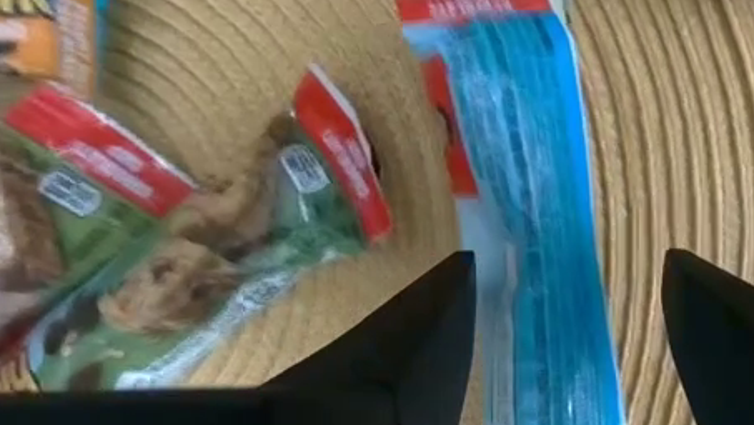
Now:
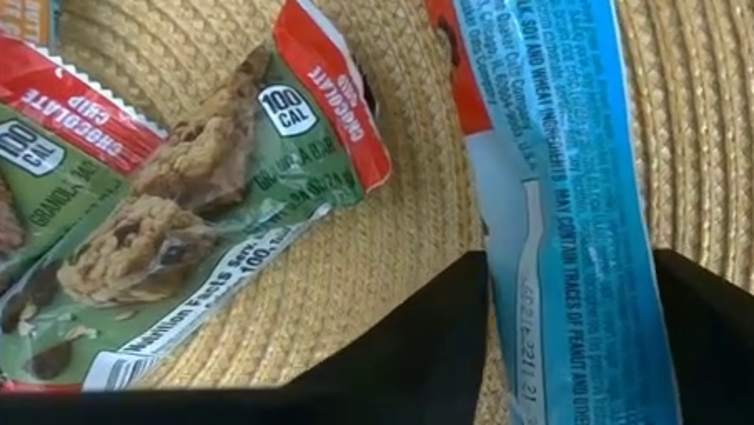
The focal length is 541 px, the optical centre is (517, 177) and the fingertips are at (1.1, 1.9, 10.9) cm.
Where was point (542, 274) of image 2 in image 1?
[516, 321]
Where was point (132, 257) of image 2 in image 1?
[166, 292]
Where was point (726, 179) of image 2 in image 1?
[672, 238]
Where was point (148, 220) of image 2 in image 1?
[182, 261]
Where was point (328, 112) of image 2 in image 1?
[339, 173]
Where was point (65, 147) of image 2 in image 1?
[104, 191]
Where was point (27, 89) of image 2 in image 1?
[73, 140]
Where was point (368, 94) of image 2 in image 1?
[375, 160]
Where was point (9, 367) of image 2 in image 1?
[48, 383]
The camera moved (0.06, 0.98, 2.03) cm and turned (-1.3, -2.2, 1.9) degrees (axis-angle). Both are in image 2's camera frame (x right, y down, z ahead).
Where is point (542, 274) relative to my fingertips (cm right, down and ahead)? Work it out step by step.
Match in image 1: (516, 321)
Lens distortion: small
With the camera's turn undone = (516, 321) rotated by (1.3, 2.2, -1.9) degrees = (541, 308)
Disparity in y = 308 - 274 = 34 px
Pixels from centre = 308 - 177 = 131 px
Depth = (focal length * move down - pixels from centre * move ahead) / disparity = (541 * 0.98 - 131 * 2.03) / 34 = (530.18 - 265.93) / 34 = 264.25 / 34 = 7.8 cm
Right of the camera = (x - centre x) * depth / focal length = (542 - 517) * 7.8 / 541 = 0.4 cm
Down from the camera = (y - centre y) * depth / focal length = (274 - 177) * 7.8 / 541 = 1.4 cm
From the fingertips = (right, down, depth) - fingertips = (0.4, 1.4, 7.8) - (1.1, 1.9, 10.9) = (-0.7, -0.5, -3.1) cm
Would the fingertips close on that exact spot? maybe
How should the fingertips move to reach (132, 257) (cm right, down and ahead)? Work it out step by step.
Match in image 1: (166, 292)
Lens distortion: small
With the camera's turn undone = (166, 292) rotated by (1.3, 2.2, -1.9) degrees = (200, 288)
Disparity in x = 200 - 132 = 68 px
Pixels from centre = 200 - 517 = -317 px
Depth = (focal length * move right - pixels from centre * move ahead) / disparity = (541 * 0.06 - (-317) * 2.03) / 68 = (32.46 - (-643.51)) / 68 = 675.97 / 68 = 9.9 cm
Right of the camera = (x - centre x) * depth / focal length = (132 - 517) * 9.9 / 541 = -7.0 cm
Down from the camera = (y - centre y) * depth / focal length = (257 - 177) * 9.9 / 541 = 1.5 cm
From the fingertips = (right, down, depth) - fingertips = (-7.0, 1.5, 9.9) - (1.1, 1.9, 10.9) = (-8.1, -0.4, -1.0) cm
Would the fingertips close on that exact spot? no
